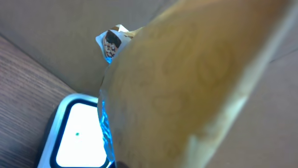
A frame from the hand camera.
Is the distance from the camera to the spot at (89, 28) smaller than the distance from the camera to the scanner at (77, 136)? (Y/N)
N.
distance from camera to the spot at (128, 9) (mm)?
198 mm.
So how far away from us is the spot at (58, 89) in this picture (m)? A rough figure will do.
0.28 m.
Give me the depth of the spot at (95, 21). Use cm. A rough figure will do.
22 cm.
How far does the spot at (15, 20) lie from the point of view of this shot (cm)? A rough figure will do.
25 cm.
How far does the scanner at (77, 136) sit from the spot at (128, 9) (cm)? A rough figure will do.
18 cm.
